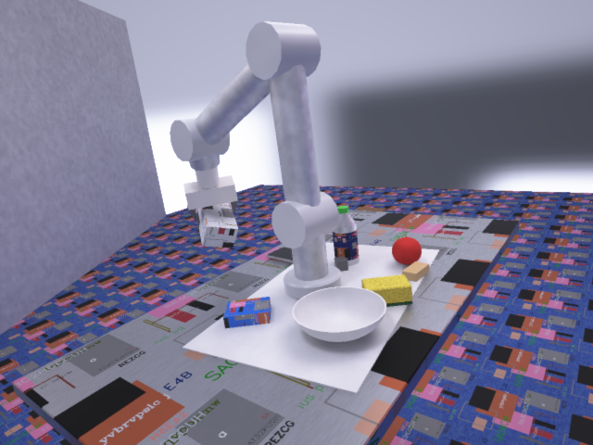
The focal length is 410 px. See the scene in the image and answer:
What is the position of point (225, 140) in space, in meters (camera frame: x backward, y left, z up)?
(-0.998, 0.174, 0.201)

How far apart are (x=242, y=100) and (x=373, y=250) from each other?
0.53 meters

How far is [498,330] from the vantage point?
2111 millimetres

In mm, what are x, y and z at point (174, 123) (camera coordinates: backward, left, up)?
(-963, 288, 234)

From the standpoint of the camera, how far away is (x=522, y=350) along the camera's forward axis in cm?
192.9

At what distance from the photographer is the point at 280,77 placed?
77.6 centimetres

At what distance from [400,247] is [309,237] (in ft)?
0.84

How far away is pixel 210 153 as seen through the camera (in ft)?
3.25

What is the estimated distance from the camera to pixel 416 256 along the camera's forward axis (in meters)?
0.96

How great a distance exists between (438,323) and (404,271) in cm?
19.4

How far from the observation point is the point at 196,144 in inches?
37.09

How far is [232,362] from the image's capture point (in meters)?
0.69

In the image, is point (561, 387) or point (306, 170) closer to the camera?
point (306, 170)

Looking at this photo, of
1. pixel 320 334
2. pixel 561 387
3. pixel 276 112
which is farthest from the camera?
pixel 561 387

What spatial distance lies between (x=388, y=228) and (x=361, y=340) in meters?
0.64

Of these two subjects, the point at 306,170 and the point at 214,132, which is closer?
the point at 306,170

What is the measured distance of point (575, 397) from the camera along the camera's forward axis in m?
1.61
